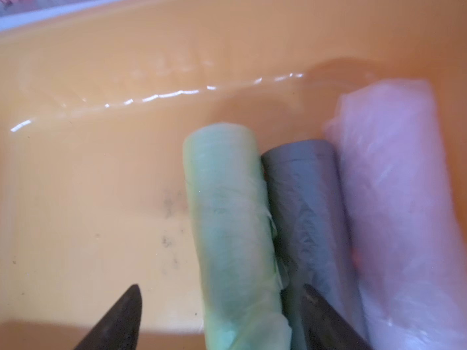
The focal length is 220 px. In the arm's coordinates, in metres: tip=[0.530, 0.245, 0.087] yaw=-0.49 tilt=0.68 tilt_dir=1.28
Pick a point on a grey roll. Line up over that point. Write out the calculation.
Grey roll: pixel (304, 207)
Going straight down, the gripper lands at: (224, 290)
Error right in the picture ≈ 0.041 m
Error up in the picture ≈ 0.038 m
Picture right, in the arm's axes = (cos(yaw), sin(yaw)) = (cos(-0.49), sin(-0.49)) = (0.882, -0.471)
Picture up, in the arm's axes = (-sin(yaw), cos(yaw)) = (0.471, 0.882)
Move = error right × picture right + error up × picture up = 0.041 × (0.882, -0.471) + 0.038 × (0.471, 0.882) = (0.054, 0.014) m
New position = tip + move = (0.530, 0.245) + (0.054, 0.014) = (0.584, 0.259) m
Length of the move = √(0.054² + 0.014²) = 0.056 m
Already lined up (within 0.02 m)? 0.056 ≥ 0.02, so no
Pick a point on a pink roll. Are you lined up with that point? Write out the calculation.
Pink roll: pixel (392, 196)
Going straight down, the gripper lands at: (224, 290)
Error right in the picture ≈ 0.082 m
Error up in the picture ≈ 0.042 m
Picture right, in the arm's axes = (cos(yaw), sin(yaw)) = (cos(-0.49), sin(-0.49)) = (0.882, -0.471)
Picture up, in the arm's axes = (-sin(yaw), cos(yaw)) = (0.471, 0.882)
Move = error right × picture right + error up × picture up = 0.082 × (0.882, -0.471) + 0.042 × (0.471, 0.882) = (0.092, -0.002) m
New position = tip + move = (0.530, 0.245) + (0.092, -0.002) = (0.622, 0.243) m
Length of the move = √(0.092² + (-0.002)²) = 0.092 m
Lined up (within 0.02 m)? 0.092 ≥ 0.02, so no
